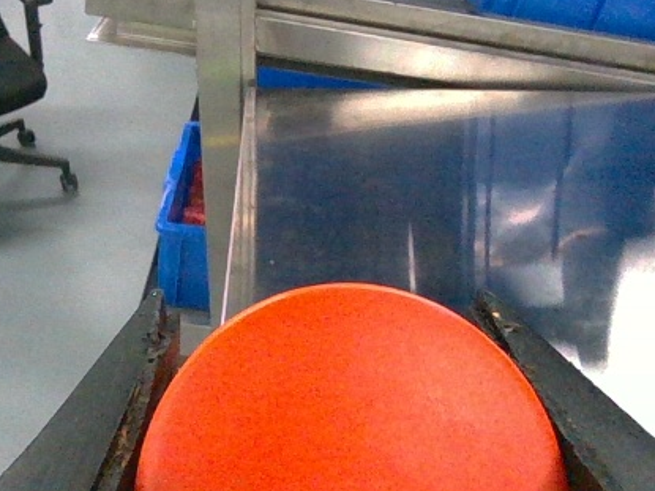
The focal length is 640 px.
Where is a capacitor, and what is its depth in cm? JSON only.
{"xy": [355, 422], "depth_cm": 6.5}
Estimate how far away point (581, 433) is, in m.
0.070
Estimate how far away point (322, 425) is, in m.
0.065
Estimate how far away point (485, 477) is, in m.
0.064
